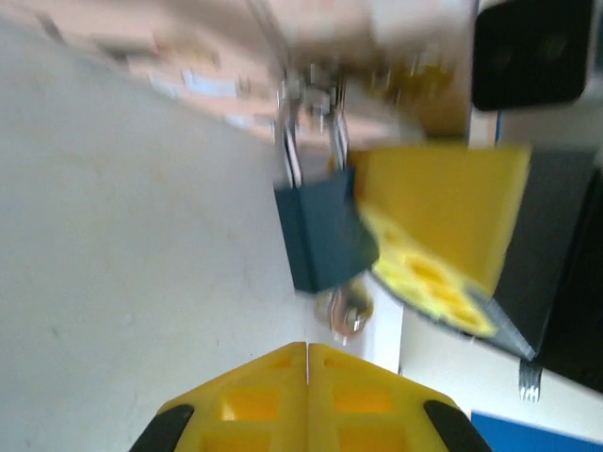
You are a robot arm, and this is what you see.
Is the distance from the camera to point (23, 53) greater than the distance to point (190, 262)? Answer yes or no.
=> No
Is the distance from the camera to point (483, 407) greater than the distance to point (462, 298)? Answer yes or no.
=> Yes
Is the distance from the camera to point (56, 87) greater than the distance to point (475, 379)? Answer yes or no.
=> No
